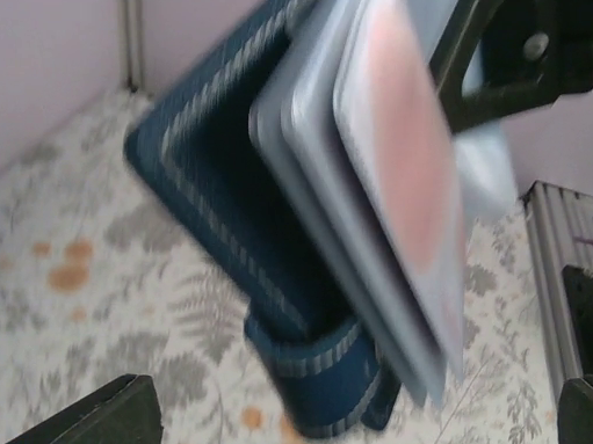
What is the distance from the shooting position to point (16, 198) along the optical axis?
0.634 meters

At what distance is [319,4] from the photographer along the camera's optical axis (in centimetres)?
8.9

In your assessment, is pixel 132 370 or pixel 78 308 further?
pixel 78 308

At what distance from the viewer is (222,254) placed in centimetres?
8.5

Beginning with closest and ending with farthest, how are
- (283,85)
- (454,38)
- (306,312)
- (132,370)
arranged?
(283,85), (306,312), (454,38), (132,370)

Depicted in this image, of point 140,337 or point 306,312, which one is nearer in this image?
point 306,312

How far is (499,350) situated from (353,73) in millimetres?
568

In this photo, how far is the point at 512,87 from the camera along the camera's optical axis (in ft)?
0.507

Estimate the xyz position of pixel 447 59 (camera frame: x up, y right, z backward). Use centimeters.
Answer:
(4.2, 3.9, -12.5)

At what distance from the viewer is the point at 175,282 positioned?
575mm

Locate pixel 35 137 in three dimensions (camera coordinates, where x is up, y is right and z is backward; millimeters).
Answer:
(113, -346, -709)

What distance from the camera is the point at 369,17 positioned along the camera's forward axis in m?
0.085

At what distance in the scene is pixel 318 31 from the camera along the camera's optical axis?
0.267 ft

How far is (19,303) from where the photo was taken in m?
0.528

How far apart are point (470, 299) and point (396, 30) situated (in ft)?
1.900

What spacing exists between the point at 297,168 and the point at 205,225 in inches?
0.69

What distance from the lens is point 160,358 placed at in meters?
0.503

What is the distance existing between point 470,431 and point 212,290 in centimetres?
31.1

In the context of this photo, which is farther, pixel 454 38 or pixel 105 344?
pixel 105 344

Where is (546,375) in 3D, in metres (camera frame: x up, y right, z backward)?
(-0.177, 0.288, -0.548)

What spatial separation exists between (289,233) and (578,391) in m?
0.056

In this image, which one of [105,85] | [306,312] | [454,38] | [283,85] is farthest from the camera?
[105,85]

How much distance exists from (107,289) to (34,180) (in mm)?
207
